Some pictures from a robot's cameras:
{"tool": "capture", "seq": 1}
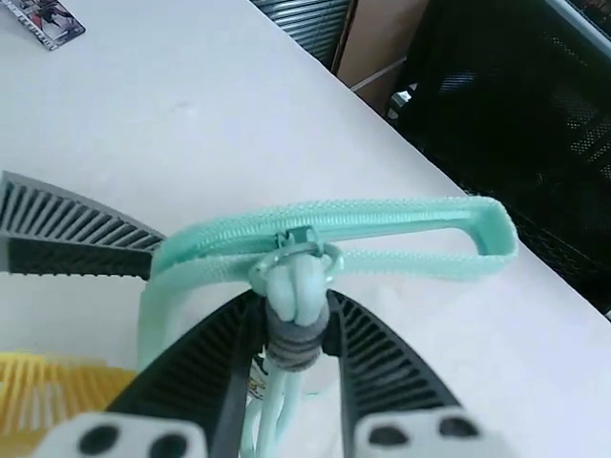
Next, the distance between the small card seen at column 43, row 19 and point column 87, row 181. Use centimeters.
roughly 19.6cm
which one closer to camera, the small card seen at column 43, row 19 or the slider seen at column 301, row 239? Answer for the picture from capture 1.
the slider
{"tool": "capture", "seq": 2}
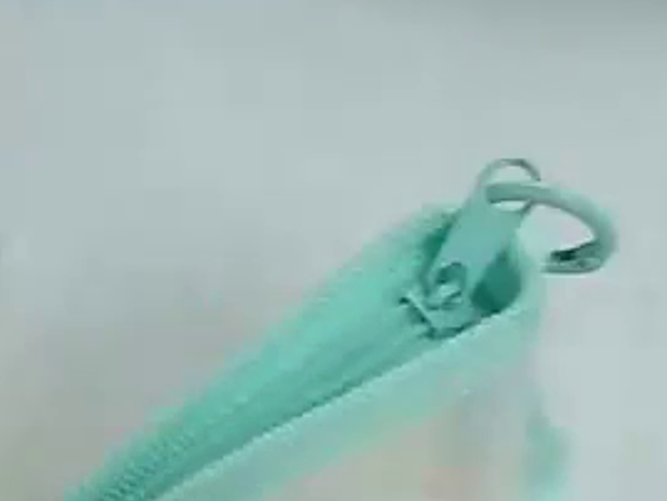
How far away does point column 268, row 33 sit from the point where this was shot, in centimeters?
roughly 49.4cm
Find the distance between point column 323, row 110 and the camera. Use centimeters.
roughly 46.6cm
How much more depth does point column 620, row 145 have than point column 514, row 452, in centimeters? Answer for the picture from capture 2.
roughly 6.0cm
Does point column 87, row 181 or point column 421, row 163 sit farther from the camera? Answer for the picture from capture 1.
point column 421, row 163
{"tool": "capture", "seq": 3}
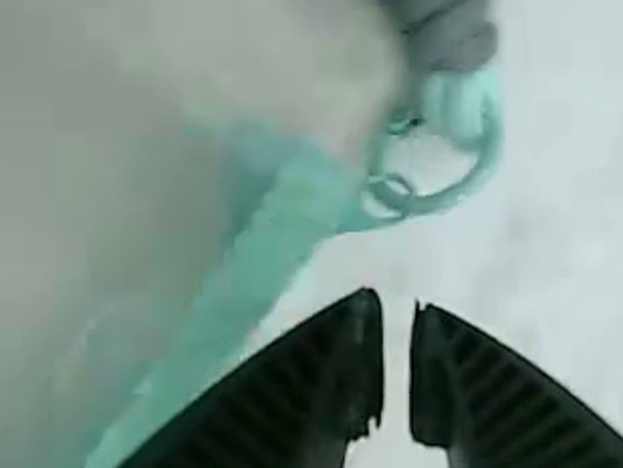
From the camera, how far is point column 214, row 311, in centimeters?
roughly 16.1cm
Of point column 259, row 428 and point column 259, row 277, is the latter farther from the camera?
yes
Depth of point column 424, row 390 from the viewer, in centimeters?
roughly 12.4cm
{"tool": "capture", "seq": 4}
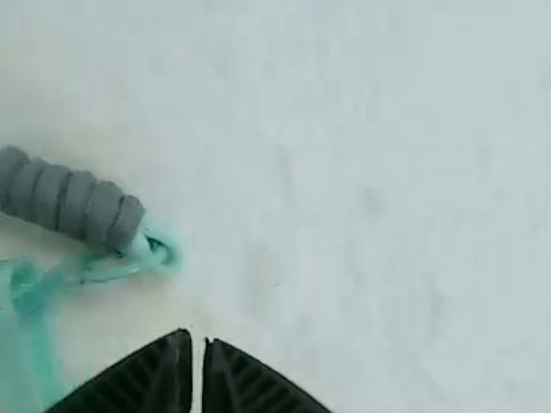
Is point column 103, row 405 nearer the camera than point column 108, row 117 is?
yes
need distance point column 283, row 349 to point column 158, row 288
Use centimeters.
roughly 3.9cm
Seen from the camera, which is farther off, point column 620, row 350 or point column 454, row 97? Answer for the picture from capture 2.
point column 454, row 97
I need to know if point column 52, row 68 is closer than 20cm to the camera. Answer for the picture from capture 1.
no
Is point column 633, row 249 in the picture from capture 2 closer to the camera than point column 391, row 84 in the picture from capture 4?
no
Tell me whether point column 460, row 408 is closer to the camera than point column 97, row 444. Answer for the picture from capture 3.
yes
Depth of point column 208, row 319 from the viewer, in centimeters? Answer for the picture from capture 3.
roughly 16.1cm
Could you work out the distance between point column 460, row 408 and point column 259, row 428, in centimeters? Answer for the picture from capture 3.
roughly 2.5cm
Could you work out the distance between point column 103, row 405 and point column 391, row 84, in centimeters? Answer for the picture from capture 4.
roughly 10.7cm
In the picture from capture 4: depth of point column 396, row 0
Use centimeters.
roughly 15.7cm
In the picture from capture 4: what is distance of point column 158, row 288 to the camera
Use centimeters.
roughly 16.6cm
